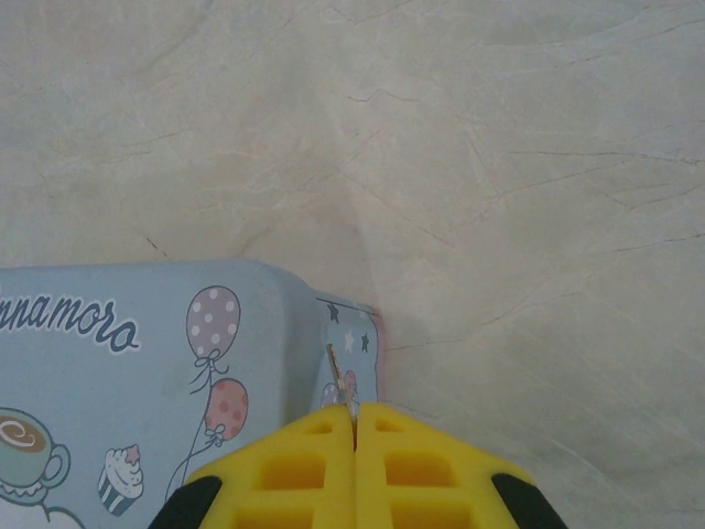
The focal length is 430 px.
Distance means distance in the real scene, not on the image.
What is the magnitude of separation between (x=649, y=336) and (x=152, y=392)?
0.140m

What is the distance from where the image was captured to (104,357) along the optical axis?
0.101 meters

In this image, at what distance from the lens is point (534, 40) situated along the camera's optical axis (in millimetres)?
162

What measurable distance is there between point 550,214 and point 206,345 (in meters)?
0.119

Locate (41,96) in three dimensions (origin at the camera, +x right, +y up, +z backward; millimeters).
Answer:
(-199, 110, -279)

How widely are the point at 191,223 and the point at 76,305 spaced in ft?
0.347

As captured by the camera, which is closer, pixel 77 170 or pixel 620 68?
pixel 620 68

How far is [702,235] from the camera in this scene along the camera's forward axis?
0.427 feet

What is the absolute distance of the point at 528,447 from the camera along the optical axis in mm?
137

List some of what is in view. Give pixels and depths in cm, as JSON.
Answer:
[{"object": "key", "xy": [336, 369], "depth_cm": 10.8}]

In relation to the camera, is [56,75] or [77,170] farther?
[56,75]

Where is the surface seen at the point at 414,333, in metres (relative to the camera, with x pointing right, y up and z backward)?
(0.025, -0.024, -0.158)

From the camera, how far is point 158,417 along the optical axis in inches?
3.70

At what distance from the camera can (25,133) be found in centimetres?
27.8

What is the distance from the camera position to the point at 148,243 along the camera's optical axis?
21.7 centimetres

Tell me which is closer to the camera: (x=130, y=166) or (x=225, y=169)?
(x=225, y=169)

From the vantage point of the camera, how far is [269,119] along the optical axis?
7.98 inches
